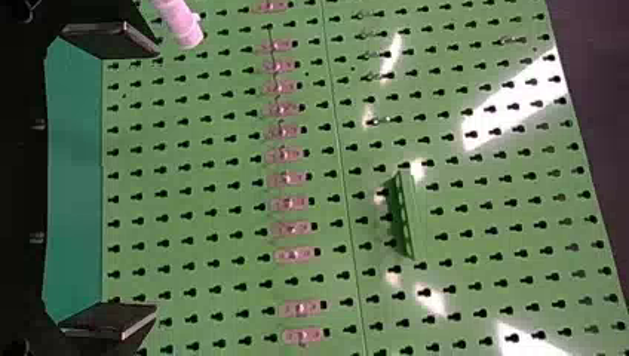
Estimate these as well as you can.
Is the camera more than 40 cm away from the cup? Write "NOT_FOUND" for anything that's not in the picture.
NOT_FOUND
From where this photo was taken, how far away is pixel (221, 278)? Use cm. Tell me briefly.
About 62.0 cm from the camera.
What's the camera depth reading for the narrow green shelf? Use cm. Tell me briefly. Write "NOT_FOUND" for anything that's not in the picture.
The narrow green shelf sits about 56.3 cm away.
